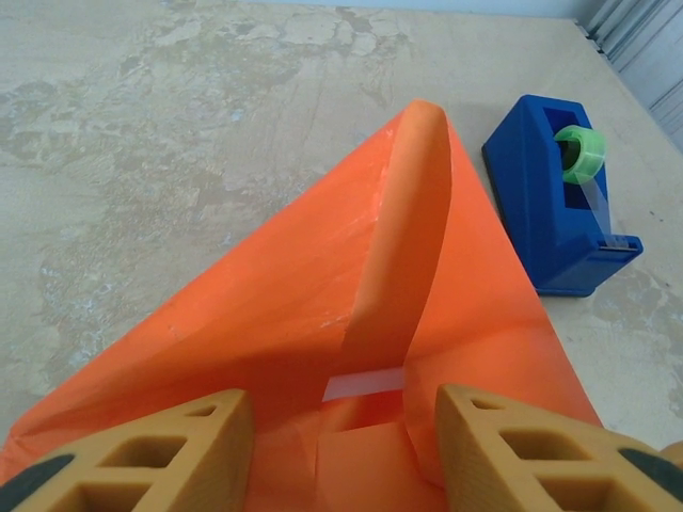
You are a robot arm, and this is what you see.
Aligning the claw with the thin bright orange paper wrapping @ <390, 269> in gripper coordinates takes 1.1 cm right and 2.9 cm up.
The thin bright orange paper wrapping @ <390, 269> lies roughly 3.3 cm from the fingertips.
